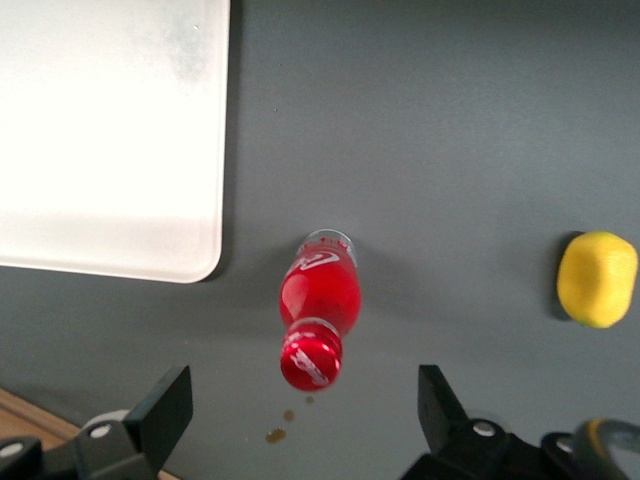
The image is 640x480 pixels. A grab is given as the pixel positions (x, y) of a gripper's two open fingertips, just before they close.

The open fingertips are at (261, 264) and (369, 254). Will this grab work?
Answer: No

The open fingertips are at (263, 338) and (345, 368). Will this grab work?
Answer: Yes

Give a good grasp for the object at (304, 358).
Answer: [[266, 317], [363, 328]]

